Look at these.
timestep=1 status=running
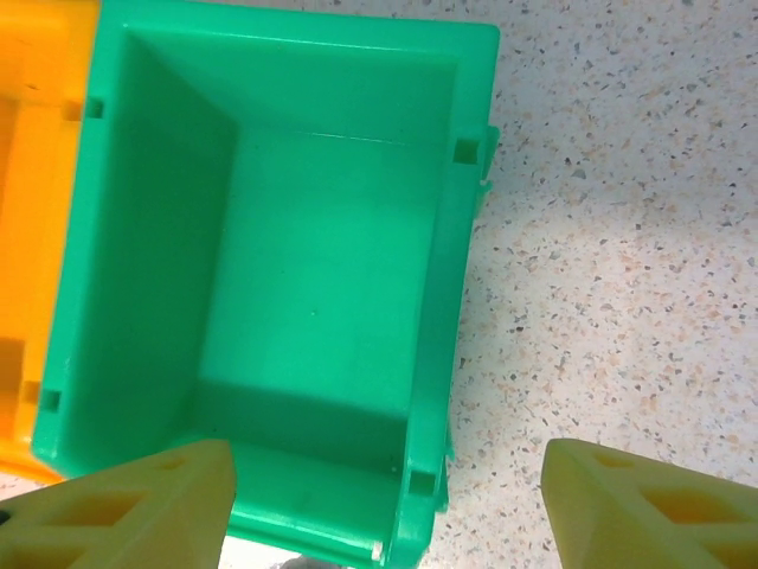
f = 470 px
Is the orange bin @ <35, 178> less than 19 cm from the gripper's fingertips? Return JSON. {"result": false}
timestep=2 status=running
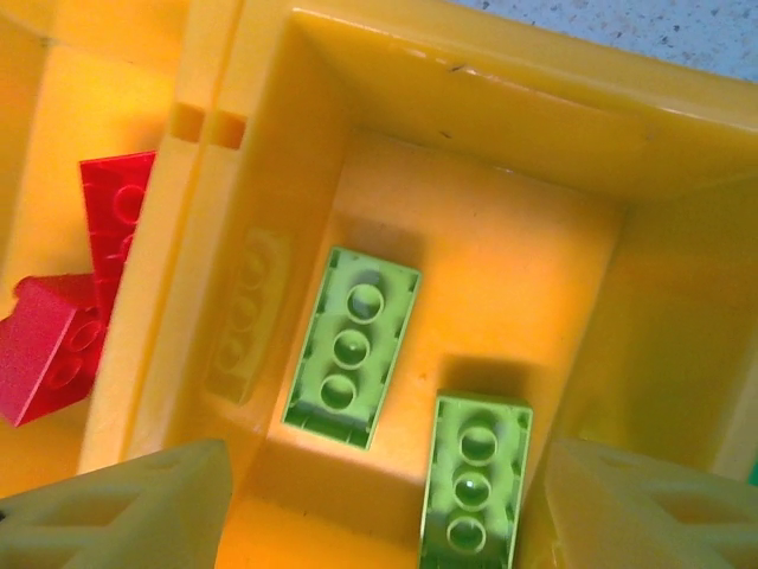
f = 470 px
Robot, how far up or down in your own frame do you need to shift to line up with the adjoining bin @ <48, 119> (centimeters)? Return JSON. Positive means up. {"up_cm": 5.3}
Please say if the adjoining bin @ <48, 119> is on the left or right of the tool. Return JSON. {"result": "left"}
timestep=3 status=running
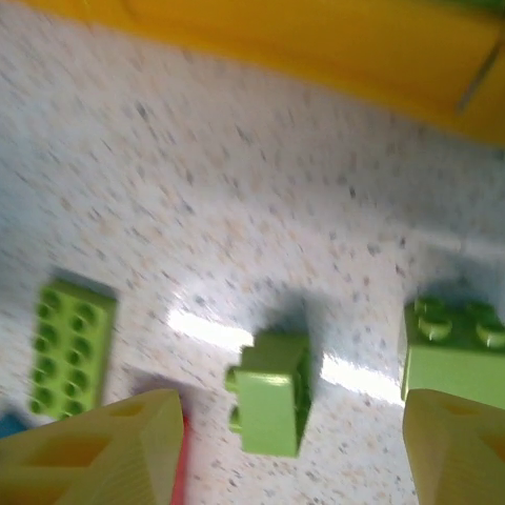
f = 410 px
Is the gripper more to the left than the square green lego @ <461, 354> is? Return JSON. {"result": true}
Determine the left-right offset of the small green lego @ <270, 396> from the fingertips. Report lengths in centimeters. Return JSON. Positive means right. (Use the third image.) {"right_cm": -0.6}
